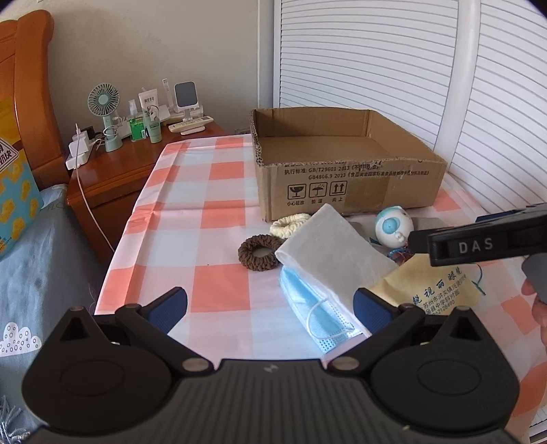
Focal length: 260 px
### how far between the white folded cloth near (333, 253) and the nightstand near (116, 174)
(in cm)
Approximately 55 centimeters.

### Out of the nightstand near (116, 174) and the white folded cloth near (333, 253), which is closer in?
Closer: the white folded cloth

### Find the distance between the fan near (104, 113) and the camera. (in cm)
The camera is 57 centimeters from the fan near (104, 113).

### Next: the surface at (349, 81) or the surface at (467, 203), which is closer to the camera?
I'd say the surface at (467, 203).

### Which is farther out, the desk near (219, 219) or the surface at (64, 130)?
The surface at (64, 130) is further.

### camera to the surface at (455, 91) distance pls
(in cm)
35 centimeters, roughly.

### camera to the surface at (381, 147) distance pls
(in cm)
Estimated at 45 centimeters.

